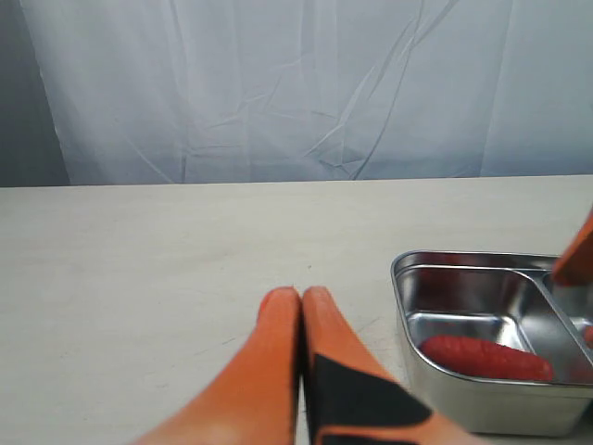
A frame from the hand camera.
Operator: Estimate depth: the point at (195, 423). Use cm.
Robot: 6.2 centimetres
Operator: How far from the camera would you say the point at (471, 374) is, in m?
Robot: 0.335 metres
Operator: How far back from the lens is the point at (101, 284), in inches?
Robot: 18.6 inches
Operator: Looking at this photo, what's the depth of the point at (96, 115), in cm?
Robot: 71.4 centimetres
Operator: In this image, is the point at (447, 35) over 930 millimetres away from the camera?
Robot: No
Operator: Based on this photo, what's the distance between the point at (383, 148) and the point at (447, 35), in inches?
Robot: 7.8 inches
